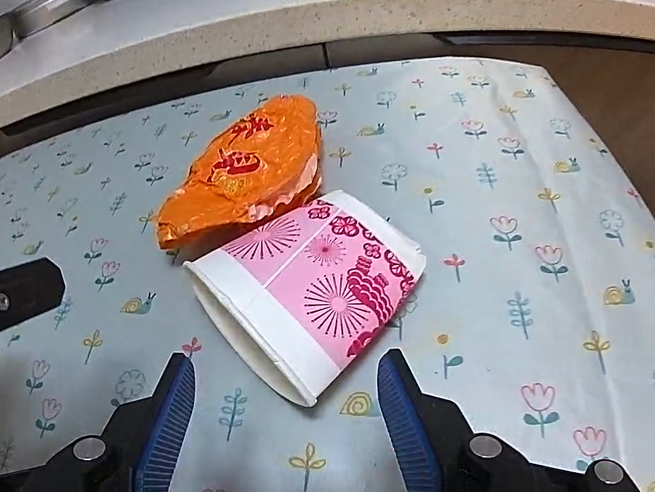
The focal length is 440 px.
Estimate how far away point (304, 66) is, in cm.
39.2
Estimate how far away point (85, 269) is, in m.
0.266
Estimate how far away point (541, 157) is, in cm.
24.1
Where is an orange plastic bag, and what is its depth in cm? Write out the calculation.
Location: (257, 170)
Edge pixels: (162, 205), (320, 137)
Apparent span = √((320 - 162)² + (205 - 137)²) = 172 px
Real span ≈ 10.0 cm
Distance from the camera = focal length · real span / apparent span = 440 · 10.0 / 172 = 25.6 cm
